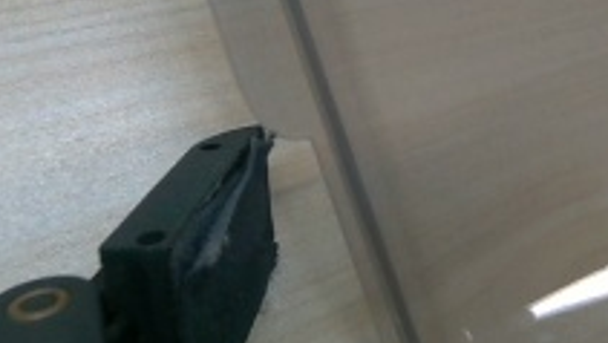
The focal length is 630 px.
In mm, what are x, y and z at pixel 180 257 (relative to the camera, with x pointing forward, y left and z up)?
(67, 12, -9)

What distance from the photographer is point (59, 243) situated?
107 mm

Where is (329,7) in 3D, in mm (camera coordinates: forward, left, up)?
(123, -5, 33)

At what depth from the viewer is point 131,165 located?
11.4 cm

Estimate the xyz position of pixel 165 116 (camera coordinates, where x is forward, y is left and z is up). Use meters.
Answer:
(0.118, 0.024, 0.010)

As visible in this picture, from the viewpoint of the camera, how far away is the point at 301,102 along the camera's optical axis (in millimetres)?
110

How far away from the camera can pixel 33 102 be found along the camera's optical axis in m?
0.11

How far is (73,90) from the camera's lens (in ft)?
0.38

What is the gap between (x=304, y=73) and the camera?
0.11m

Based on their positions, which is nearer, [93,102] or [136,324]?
[136,324]

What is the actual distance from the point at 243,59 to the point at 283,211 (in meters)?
0.03

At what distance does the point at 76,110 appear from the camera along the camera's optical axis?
11.4 centimetres

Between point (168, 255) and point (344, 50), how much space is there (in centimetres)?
6.7

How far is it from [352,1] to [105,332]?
0.09 meters

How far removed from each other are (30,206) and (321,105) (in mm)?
49

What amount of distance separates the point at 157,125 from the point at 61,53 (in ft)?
0.07

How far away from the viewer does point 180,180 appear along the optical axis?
0.08 m

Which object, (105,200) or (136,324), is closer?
(136,324)

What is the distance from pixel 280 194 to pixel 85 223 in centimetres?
3.1

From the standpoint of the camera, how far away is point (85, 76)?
0.12 metres
